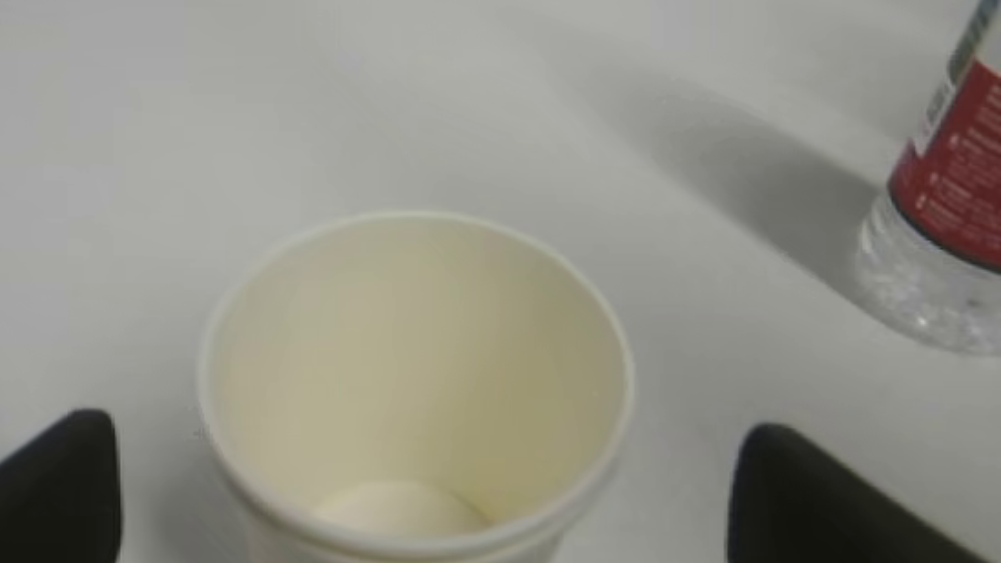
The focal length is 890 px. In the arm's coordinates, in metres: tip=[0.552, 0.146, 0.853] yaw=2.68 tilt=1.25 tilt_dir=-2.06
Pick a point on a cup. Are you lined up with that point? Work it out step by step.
Cup: pixel (400, 458)
Going straight down, the gripper lands at: (423, 525)
Gap right in the image ~ 0.000 m
Gap up in the image ~ 0.056 m
Image right, in the arm's axes = (cos(yaw), sin(yaw)) = (cos(2.68), sin(2.68)) = (-0.895, 0.445)
Image up, in the arm's axes = (-sin(yaw), cos(yaw)) = (-0.445, -0.895)
Move = gap right * image right + gap up * image up = 0.000 * (-0.895, 0.445) + 0.056 * (-0.445, -0.895) = (-0.025, -0.050) m
New position = tip + move = (0.552, 0.146) + (-0.025, -0.050) = (0.527, 0.096) m
Length of the move = sqrt((-0.025)**2 + (-0.050)**2) = 0.056 m
Lined up (within 0.02 m)? 0.056 >= 0.02, so no
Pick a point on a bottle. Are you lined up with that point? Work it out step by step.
Bottle: pixel (930, 235)
Going straight down, the gripper lands at: (423, 525)
Gap right in the image ~ 0.151 m
Gap up in the image ~ 0.128 m
Image right, in the arm's axes = (cos(yaw), sin(yaw)) = (cos(2.68), sin(2.68)) = (-0.895, 0.445)
Image up, in the arm's axes = (-sin(yaw), cos(yaw)) = (-0.445, -0.895)
Move = gap right * image right + gap up * image up = 0.151 * (-0.895, 0.445) + 0.128 * (-0.445, -0.895) = (-0.192, -0.047) m
New position = tip + move = (0.552, 0.146) + (-0.192, -0.047) = (0.360, 0.099) m
Length of the move = sqrt((-0.192)**2 + (-0.047)**2) = 0.198 m
Lined up (within 0.02 m)? 0.198 >= 0.02, so no
